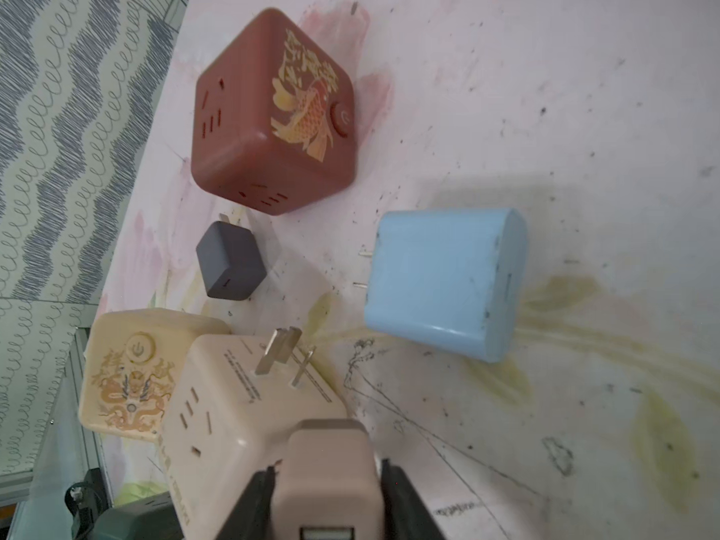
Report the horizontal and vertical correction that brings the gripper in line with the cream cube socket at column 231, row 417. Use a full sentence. For the TCP to aim directly at the cream cube socket at column 231, row 417, the required in-plane correction is 0.032 meters left and 0.001 meters up.
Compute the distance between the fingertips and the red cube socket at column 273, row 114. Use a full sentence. The red cube socket at column 273, row 114 lies roughly 0.119 meters from the fingertips.
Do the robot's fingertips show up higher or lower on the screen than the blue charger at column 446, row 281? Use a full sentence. The robot's fingertips are lower in the image.
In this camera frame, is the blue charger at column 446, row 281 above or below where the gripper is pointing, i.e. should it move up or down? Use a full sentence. In the camera picture, the vertical way to aim at the blue charger at column 446, row 281 is up.
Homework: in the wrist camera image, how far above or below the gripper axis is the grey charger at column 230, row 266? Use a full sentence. The end-effector-frame vertical offset from the gripper line to the grey charger at column 230, row 266 comes out to 0.018 meters up.
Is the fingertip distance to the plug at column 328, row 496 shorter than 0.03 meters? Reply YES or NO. YES
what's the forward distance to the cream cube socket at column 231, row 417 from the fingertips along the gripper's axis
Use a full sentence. The axial distance from the jaws to the cream cube socket at column 231, row 417 is 0.023 meters.
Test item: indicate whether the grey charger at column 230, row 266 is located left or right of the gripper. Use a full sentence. In this image, the grey charger at column 230, row 266 sits on the gripper's left.
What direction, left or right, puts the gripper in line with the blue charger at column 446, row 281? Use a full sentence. In the photo, the blue charger at column 446, row 281 is found to the right of the gripper.
